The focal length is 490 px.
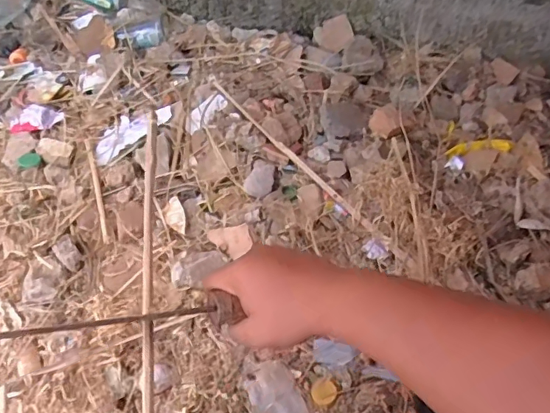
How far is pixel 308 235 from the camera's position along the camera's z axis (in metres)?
0.840

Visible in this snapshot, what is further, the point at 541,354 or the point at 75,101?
the point at 75,101

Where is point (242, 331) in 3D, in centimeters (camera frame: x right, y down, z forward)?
(-2.8, 10.7, 42.1)

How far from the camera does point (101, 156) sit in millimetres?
1005

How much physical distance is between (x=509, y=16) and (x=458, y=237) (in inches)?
23.26

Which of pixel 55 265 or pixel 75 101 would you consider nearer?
pixel 55 265

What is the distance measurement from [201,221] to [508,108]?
680 millimetres

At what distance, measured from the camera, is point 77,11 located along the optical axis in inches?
50.28

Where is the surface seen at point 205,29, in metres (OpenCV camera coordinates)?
(-0.178, -0.451, 1.255)

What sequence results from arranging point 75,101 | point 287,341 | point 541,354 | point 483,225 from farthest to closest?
point 75,101, point 483,225, point 287,341, point 541,354

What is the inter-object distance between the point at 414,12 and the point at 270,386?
0.868 m

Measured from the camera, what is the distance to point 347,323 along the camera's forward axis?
0.370 metres

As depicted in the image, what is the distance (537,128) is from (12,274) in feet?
3.483

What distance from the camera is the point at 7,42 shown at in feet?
4.041

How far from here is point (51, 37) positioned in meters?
1.233

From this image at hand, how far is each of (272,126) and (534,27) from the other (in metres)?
0.648

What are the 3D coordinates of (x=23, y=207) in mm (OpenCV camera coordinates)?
(-485, 2, 949)

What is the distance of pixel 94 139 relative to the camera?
1043 mm

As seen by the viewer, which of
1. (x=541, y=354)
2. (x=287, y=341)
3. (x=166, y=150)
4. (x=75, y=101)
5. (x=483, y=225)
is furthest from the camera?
(x=75, y=101)

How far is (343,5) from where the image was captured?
115.7cm

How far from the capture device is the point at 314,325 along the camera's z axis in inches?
15.25

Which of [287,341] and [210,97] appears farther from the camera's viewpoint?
[210,97]

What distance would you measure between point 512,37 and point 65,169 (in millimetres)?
1017
